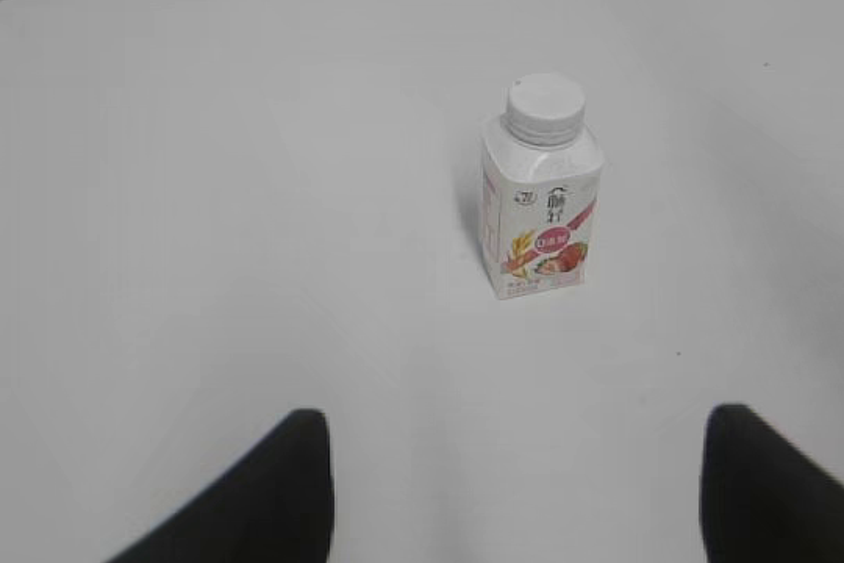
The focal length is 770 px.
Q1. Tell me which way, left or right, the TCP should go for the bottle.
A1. right

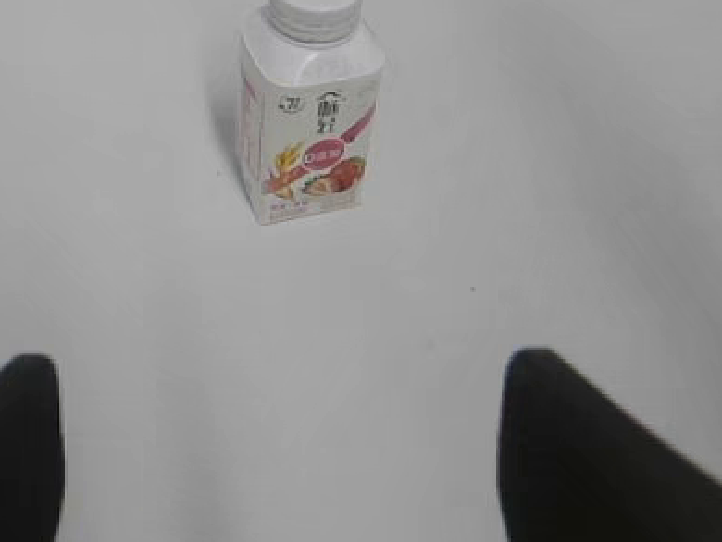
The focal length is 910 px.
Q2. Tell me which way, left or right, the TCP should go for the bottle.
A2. right

